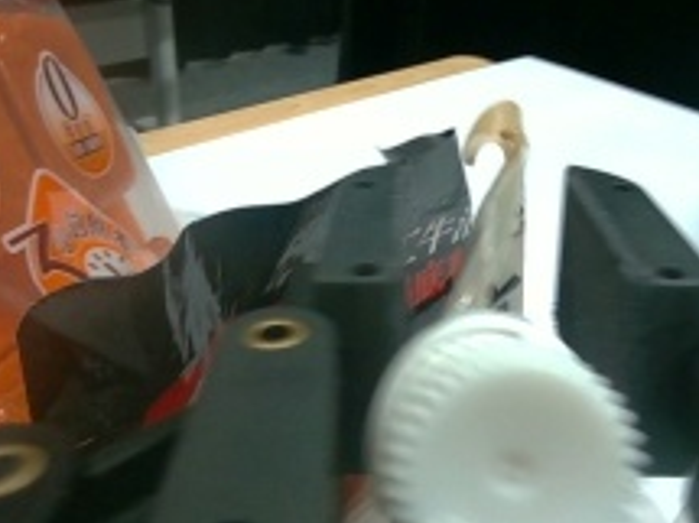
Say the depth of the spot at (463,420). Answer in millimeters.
It's about 70 millimeters away.
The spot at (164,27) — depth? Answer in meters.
The spot at (164,27) sits about 1.799 meters away.
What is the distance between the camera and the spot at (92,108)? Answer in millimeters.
It's 231 millimeters away.
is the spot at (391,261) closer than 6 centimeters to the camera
No
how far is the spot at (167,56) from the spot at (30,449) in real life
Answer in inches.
About 74.9 inches, straight-line.
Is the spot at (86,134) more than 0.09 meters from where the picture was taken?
Yes
